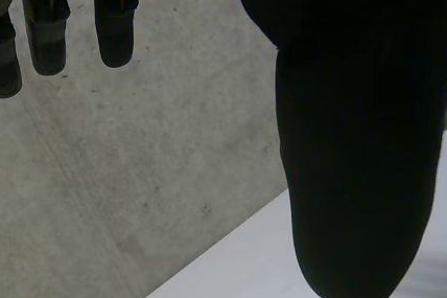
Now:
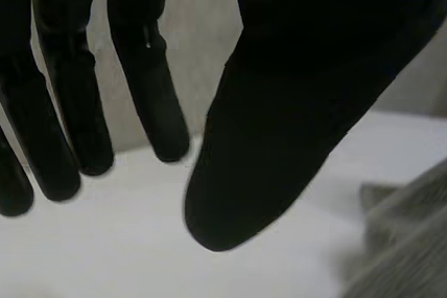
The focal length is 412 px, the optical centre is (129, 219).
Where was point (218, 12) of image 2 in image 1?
[219, 129]
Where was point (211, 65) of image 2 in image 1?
[230, 168]
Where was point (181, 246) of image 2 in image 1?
out of view
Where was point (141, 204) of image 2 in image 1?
out of view
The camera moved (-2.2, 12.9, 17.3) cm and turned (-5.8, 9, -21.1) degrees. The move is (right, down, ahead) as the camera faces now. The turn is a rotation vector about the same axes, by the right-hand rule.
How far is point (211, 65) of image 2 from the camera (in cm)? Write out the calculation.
In image 1: (230, 168)
Lens distortion: small
With the camera's turn undone = (230, 168) rotated by (5.8, -9, 21.1) degrees = (184, 156)
Disparity in y = 156 - 65 = 91 px
Pixels from centre = 156 - 219 = -63 px
Depth = (focal length * move down - pixels from centre * move ahead) / disparity = (412 * 12.9 - (-63) * 17.3) / 91 = (5314.8 - (-1089.9)) / 91 = 6404.7 / 91 = 70.4 cm
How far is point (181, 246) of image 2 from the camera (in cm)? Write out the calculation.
In image 1: out of view, so can't triangulate
Depth ≈ 35.8 cm
